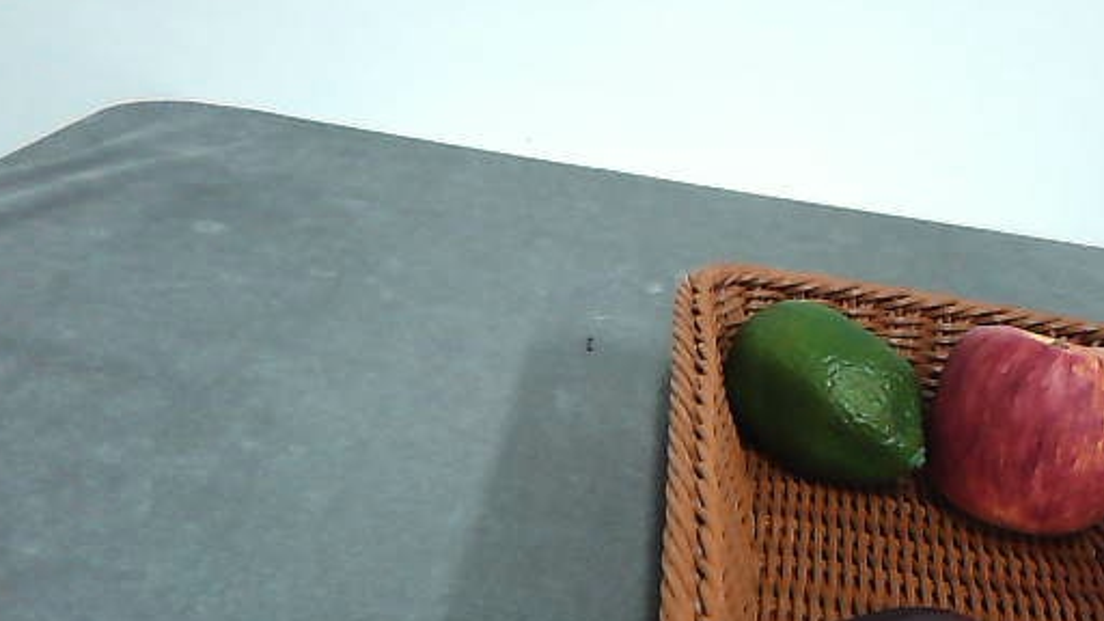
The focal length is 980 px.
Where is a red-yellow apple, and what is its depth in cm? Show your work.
Location: (1040, 417)
Opposite edges: (1016, 528), (1056, 340)
Apparent size = sqrt((1056 - 1016)^2 + (528 - 340)^2) = 192 px
Physical size: about 6.5 cm
Distance from the camera = focal length * physical size / apparent size = 980 * 6.5 / 192 = 33.2 cm
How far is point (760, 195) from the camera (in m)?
0.718
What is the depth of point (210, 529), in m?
0.320
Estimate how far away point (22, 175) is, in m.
0.548
